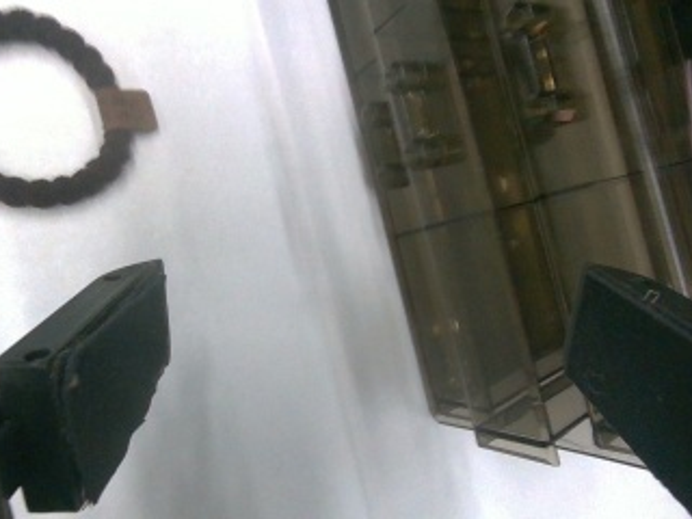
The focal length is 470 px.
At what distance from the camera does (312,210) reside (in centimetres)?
18.8

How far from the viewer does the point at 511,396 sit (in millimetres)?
167

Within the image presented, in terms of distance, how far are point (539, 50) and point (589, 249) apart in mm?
58

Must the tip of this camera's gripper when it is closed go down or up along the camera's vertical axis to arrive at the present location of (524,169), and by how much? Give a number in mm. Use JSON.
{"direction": "up", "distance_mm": 34}

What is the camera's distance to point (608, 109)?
126 millimetres

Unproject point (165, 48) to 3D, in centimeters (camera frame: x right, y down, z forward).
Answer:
(-6.5, -7.6, 16.4)

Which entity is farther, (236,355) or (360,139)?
(360,139)

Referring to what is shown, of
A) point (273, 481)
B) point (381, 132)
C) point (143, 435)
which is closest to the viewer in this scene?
point (143, 435)

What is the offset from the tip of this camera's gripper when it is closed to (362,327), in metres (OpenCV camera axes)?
(0.004, 0.021, 0.080)

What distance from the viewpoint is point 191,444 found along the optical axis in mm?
150

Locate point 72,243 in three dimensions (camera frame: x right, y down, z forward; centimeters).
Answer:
(-8.4, -0.5, 14.0)

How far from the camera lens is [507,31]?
0.437 feet

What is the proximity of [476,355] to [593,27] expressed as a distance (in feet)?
0.365

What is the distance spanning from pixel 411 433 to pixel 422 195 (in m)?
0.099

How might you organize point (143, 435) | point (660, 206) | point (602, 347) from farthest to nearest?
point (143, 435)
point (660, 206)
point (602, 347)

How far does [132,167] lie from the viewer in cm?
15.2

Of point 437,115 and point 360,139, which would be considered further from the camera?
point 360,139

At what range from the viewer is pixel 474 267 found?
0.172m

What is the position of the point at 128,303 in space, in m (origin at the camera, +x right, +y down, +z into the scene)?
(-0.036, 0.007, 0.076)

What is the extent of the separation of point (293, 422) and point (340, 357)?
3.1cm

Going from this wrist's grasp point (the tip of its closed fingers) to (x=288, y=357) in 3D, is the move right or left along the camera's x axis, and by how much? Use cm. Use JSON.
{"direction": "left", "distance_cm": 2.4}

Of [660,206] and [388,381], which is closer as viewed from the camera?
[660,206]

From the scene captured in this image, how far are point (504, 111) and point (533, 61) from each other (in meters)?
0.019

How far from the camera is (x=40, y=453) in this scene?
5.9 centimetres

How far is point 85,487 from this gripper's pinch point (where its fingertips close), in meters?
0.068

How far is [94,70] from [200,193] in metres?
0.052

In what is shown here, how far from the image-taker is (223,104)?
0.173 meters
